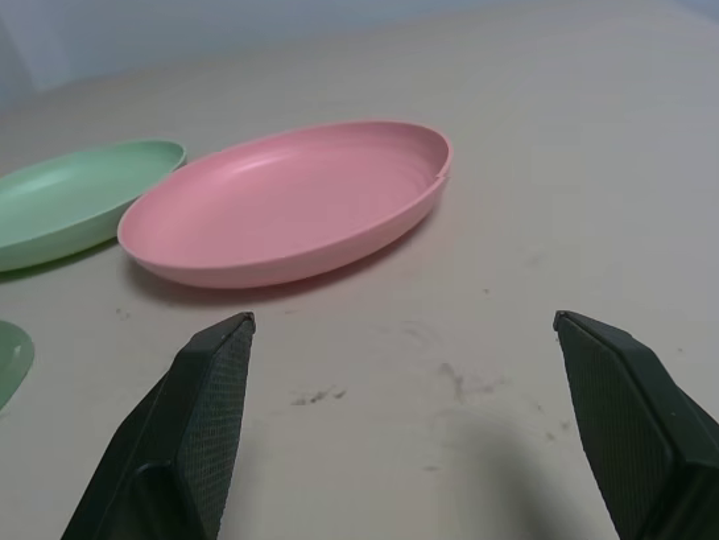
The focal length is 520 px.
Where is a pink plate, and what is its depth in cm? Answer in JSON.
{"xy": [288, 206], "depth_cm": 32.1}
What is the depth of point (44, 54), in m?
0.95
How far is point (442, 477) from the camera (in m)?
0.16
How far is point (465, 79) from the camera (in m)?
0.51
